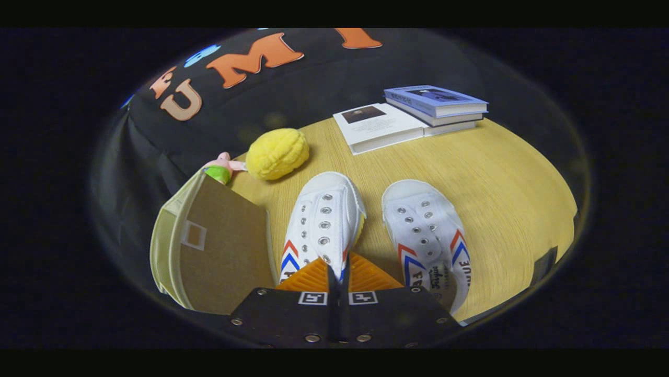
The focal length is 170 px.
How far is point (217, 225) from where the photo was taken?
0.552 ft

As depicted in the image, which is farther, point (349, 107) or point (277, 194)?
point (349, 107)

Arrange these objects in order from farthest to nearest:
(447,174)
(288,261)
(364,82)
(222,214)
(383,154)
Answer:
(364,82) → (383,154) → (447,174) → (222,214) → (288,261)

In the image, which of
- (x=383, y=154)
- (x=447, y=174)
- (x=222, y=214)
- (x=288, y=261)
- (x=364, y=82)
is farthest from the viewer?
(x=364, y=82)

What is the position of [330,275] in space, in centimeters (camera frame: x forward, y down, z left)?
(10.5, 6.2, 0.5)

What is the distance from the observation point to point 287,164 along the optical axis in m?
0.334

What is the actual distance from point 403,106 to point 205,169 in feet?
1.986

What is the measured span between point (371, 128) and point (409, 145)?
0.323ft

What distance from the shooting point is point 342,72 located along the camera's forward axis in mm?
475

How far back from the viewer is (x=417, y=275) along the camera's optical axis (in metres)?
0.122

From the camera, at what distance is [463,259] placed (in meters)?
0.113

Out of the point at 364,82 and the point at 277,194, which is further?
the point at 364,82

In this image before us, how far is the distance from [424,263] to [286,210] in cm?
24.6

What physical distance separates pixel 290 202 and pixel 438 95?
0.439m

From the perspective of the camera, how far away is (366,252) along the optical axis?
7.84 inches

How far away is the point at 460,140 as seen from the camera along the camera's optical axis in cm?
26.9

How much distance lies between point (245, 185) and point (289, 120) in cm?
38.1

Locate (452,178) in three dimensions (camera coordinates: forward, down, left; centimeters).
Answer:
(22.3, -3.0, -17.7)

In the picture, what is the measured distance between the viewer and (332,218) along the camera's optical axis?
143 millimetres

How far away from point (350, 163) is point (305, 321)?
1.009 ft

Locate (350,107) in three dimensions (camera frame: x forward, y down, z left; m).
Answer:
(0.606, -0.405, -0.048)

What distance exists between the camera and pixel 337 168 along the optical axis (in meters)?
0.330

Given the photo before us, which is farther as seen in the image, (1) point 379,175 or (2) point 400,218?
(1) point 379,175
